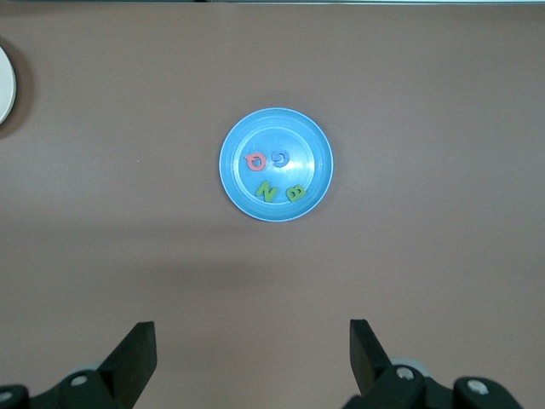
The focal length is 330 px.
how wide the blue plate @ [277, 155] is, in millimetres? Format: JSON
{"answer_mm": 197}
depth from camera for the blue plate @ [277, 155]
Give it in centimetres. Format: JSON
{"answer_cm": 58.8}
